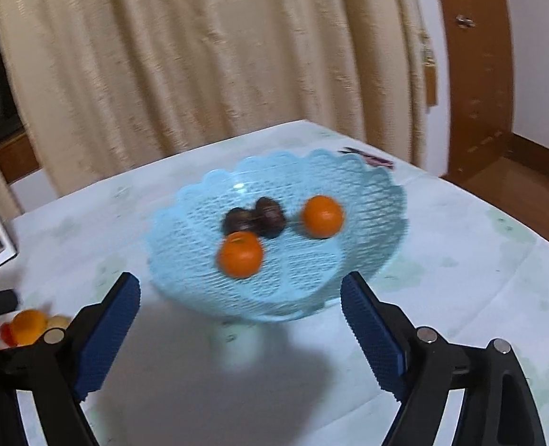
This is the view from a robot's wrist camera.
| larger camera distance point (109, 79) or point (359, 12) | point (359, 12) |
| point (372, 15) or point (478, 164) in front | point (372, 15) |
| closer to camera (point (197, 110) vs point (419, 213)) | point (419, 213) |
| distance from point (297, 243) to point (197, 110) (cm) | 58.9 |
